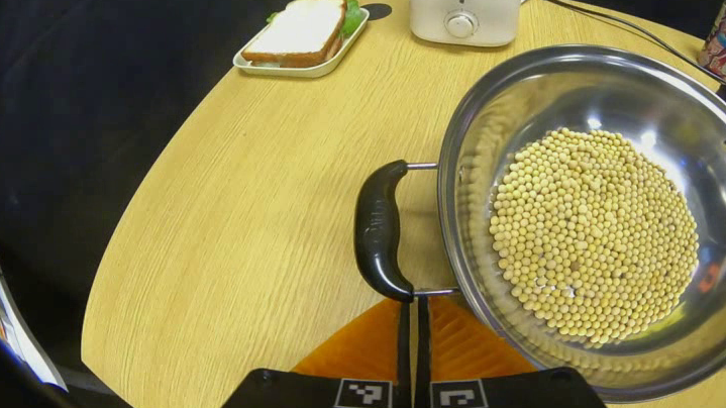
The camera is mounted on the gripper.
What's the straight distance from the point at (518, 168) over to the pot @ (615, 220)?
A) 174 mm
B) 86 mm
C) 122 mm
B
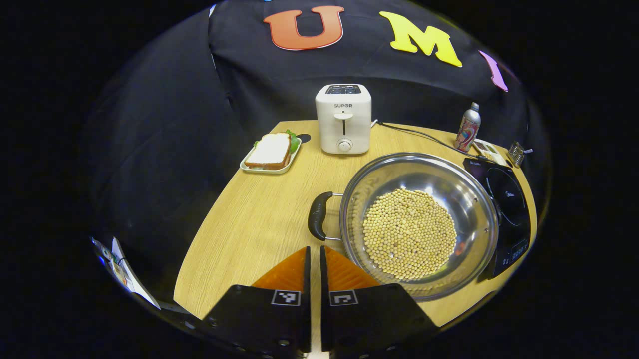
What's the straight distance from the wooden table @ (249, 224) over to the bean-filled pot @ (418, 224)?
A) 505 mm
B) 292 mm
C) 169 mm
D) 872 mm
B
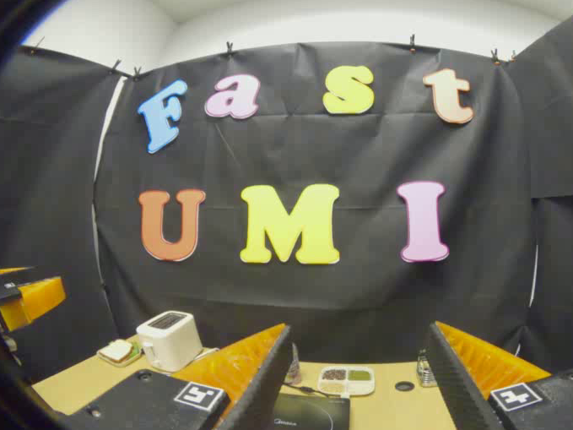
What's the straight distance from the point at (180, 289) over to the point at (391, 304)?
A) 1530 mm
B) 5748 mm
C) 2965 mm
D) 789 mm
D
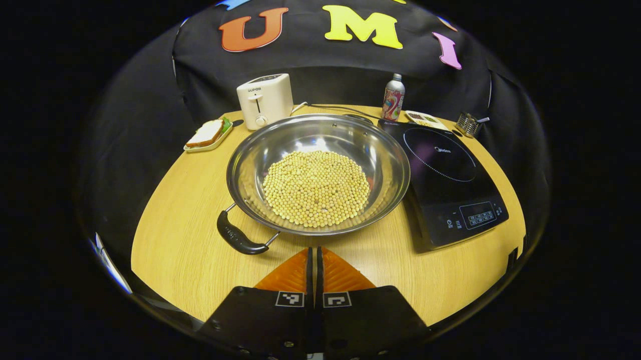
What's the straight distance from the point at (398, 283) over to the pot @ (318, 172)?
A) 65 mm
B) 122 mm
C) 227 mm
C
